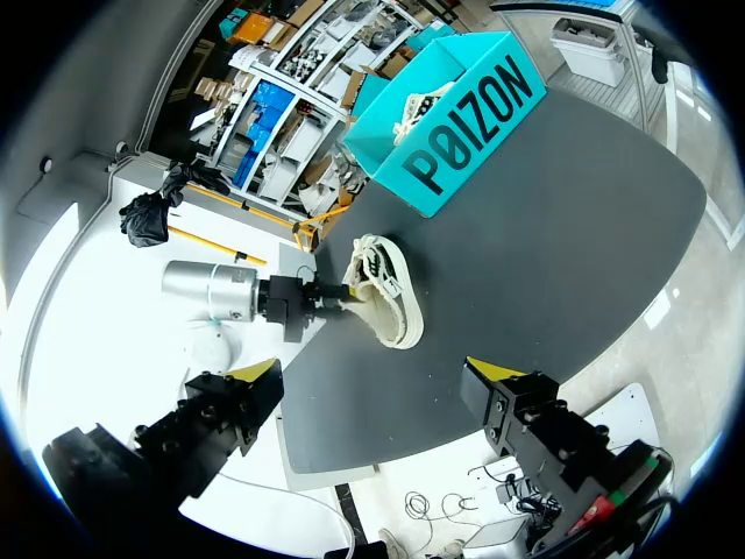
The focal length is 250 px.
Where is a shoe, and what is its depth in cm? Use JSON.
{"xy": [387, 305], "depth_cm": 42.2}
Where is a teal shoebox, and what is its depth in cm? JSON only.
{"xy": [497, 87], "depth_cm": 28.5}
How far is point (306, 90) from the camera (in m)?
1.573
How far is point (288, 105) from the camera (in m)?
1.668
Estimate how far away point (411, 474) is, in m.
1.023
